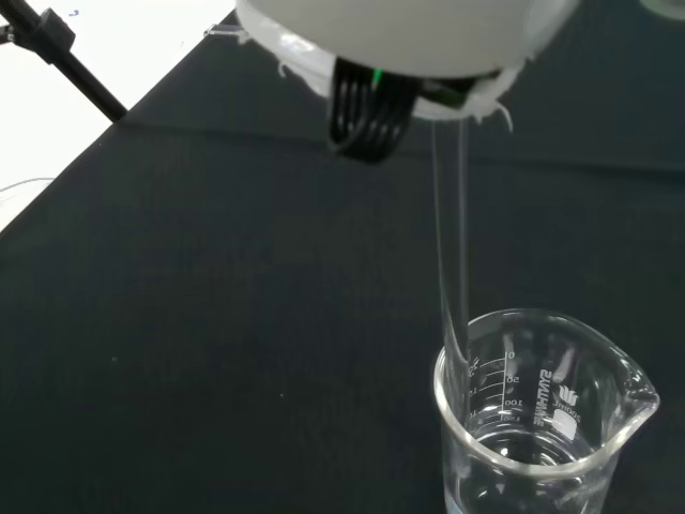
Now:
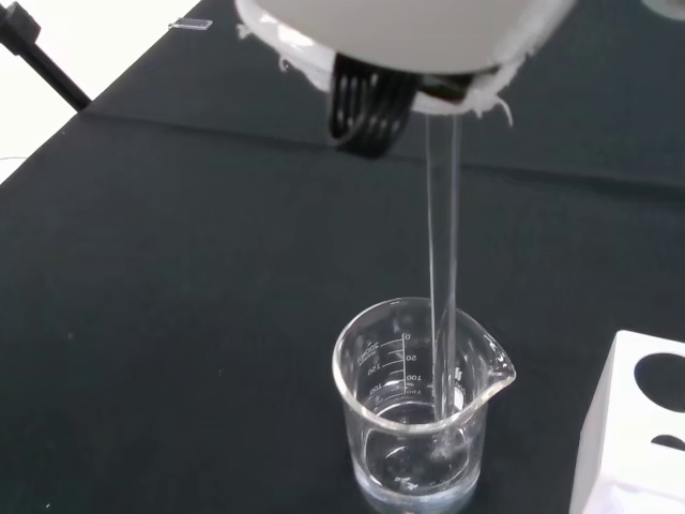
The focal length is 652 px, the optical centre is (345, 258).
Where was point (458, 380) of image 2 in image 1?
[572, 405]
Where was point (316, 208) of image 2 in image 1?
[374, 214]
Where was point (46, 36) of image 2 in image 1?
[80, 45]
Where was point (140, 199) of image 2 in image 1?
[184, 210]
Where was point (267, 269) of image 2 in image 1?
[325, 282]
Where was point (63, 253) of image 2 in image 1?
[104, 269]
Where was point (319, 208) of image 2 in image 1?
[377, 214]
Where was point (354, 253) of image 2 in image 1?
[421, 262]
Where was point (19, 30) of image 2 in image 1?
[53, 38]
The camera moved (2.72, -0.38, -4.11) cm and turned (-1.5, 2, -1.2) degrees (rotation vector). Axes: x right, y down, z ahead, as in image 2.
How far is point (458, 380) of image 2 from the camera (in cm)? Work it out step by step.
Same point in image 1: (572, 405)
Lens distortion: small
Without the rotation = (572, 405) rotated by (1.5, -2, 1.2) degrees = (543, 390)
Shift in x = 543 - 458 = 85 px
Pixels from centre = 543 - 345 = 198 px
Depth = (focal length * move right - pixels from centre * move ahead) / shift = (652 * 2.72 - 198 * (-4.11)) / 85 = (1773.44 - (-813.78)) / 85 = 2587.22 / 85 = 30.4 cm
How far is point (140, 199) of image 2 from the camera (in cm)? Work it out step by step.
Same point in image 1: (184, 210)
Lens distortion: small
Without the rotation = (184, 210) rotated by (1.5, -2, 1.2) degrees = (160, 189)
Shift in x = 160 - 140 = 20 px
Pixels from centre = 160 - 345 = -185 px
Depth = (focal length * move right - pixels from centre * move ahead) / shift = (652 * 2.72 - (-185) * (-4.11)) / 20 = (1773.44 - 760.35) / 20 = 1013.09 / 20 = 50.7 cm
